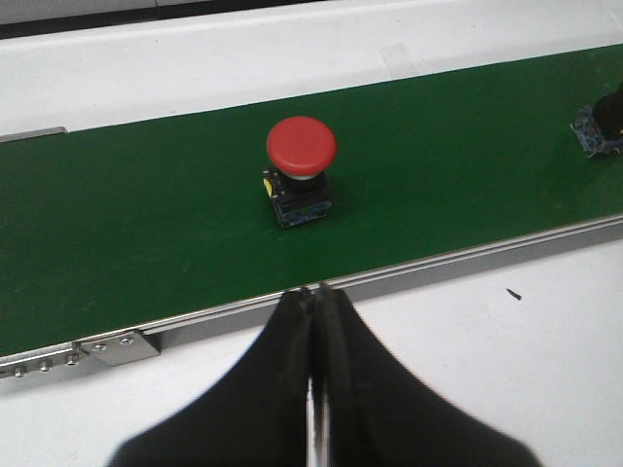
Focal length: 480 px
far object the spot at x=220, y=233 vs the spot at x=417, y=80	the spot at x=417, y=80
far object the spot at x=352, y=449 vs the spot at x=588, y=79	the spot at x=588, y=79
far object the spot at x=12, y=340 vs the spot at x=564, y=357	the spot at x=564, y=357
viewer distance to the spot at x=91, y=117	425 mm
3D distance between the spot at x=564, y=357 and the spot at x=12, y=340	371 mm
